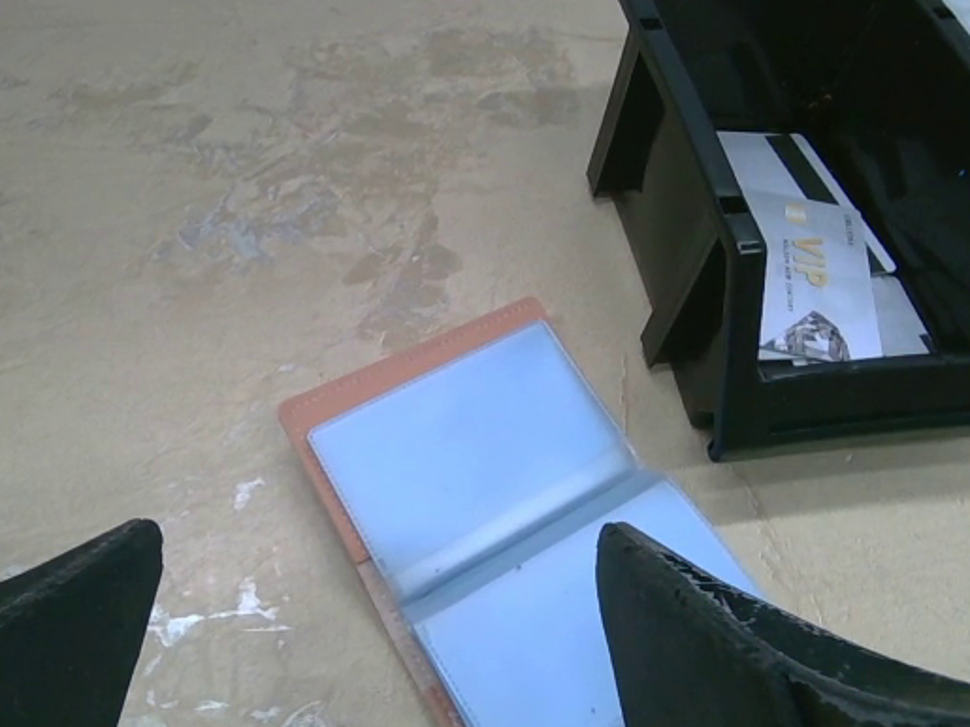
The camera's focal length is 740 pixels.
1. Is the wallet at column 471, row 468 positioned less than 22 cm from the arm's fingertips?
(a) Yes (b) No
a
